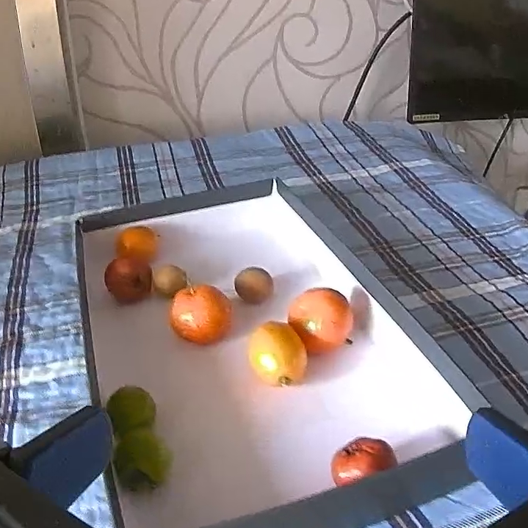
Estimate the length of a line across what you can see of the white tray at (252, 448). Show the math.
True span: about 19.7 cm
Edges: (93, 383), (412, 320)
Span in pixels = sqrt((412 - 93)^2 + (383 - 320)^2) = 325 px
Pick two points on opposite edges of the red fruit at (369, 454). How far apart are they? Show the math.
True span: about 2.8 cm
Edges: (331, 468), (390, 447)
Span in pixels = sqrt((390 - 331)^2 + (468 - 447)^2) = 63 px
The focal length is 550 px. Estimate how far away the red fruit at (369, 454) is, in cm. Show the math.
Depth = focal length * true span / span in pixels = 550 * 2.8 / 63 = 24.4 cm
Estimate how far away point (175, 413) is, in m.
0.303
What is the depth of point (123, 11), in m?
0.646
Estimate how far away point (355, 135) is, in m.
0.650
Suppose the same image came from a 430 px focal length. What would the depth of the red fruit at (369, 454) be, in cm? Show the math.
Depth = focal length * true span / span in pixels = 430 * 2.8 / 63 = 19.1 cm
